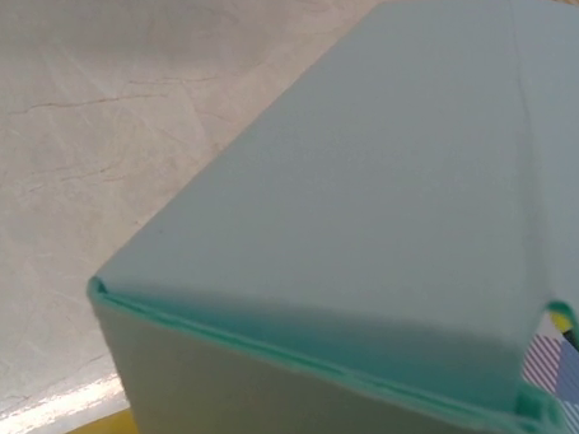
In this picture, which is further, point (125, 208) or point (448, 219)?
point (125, 208)

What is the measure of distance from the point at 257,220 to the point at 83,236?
19.4 cm

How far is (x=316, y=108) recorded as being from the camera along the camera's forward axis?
3.21 inches

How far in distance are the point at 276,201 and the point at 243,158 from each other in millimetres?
11

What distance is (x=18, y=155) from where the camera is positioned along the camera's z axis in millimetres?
210

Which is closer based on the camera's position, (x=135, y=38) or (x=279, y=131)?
(x=279, y=131)

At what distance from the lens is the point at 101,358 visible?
249 millimetres

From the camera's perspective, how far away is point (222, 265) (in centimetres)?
5.9

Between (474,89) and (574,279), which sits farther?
(474,89)

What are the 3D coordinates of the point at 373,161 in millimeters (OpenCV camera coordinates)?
(12, -8, 70)

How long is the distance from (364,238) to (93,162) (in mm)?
202

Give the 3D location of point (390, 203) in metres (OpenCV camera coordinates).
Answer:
(0.013, -0.002, 0.064)

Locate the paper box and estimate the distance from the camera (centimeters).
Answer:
(424, 214), 6.2 centimeters

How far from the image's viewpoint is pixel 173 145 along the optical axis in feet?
0.865

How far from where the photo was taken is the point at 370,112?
3.11 inches

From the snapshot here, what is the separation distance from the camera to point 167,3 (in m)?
0.250

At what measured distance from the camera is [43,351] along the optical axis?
22.8 centimetres

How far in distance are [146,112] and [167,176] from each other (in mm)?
34
